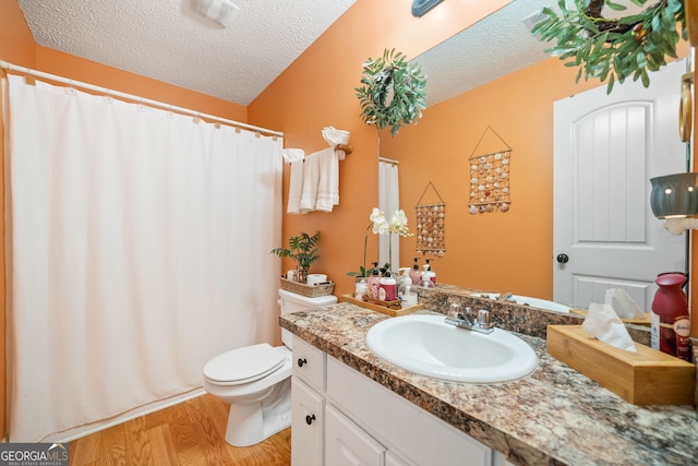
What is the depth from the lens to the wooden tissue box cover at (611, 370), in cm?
52.7
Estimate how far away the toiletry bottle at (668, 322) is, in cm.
62.1
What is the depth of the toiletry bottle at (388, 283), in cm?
117.0
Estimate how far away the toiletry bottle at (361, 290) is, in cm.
130.6
